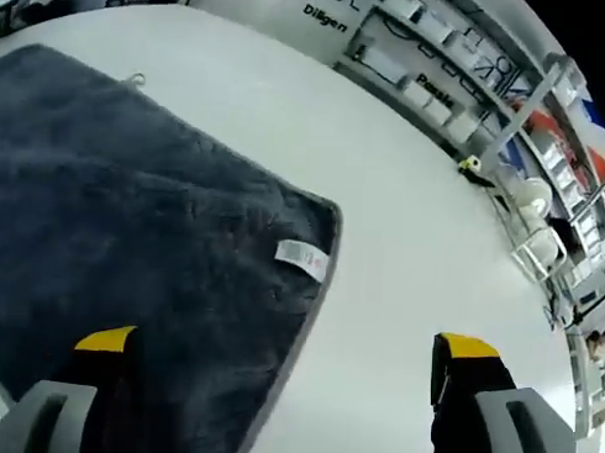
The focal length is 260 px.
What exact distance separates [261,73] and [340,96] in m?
0.24

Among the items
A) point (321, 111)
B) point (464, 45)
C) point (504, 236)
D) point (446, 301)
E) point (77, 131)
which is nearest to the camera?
point (77, 131)

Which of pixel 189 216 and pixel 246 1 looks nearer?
pixel 189 216

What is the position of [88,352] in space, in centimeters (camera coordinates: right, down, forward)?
(-7.6, 4.7, 6.2)

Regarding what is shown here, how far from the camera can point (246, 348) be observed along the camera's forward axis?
16.1 centimetres

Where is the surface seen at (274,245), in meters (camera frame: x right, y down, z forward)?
(-0.024, 0.016, 0.226)

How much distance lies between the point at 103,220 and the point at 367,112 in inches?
26.99

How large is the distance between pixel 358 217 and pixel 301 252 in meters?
0.12

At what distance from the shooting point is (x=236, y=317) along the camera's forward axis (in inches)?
6.72

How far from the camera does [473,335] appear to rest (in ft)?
1.00

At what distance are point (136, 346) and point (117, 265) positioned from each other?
0.285ft

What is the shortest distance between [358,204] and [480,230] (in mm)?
476

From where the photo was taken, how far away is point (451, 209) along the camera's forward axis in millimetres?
541

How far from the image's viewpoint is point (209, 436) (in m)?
0.11

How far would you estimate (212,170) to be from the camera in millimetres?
243

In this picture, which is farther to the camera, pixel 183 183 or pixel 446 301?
pixel 446 301

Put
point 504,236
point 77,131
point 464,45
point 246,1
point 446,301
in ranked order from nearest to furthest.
point 77,131 → point 446,301 → point 504,236 → point 464,45 → point 246,1

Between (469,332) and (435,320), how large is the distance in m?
0.09

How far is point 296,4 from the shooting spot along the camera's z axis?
1.87m

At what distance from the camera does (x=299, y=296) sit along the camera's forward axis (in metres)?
0.21

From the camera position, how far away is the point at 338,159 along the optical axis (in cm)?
39.7

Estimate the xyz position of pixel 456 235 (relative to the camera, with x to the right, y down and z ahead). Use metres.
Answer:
(0.313, 0.020, 0.465)

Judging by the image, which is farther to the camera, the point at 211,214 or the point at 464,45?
the point at 464,45
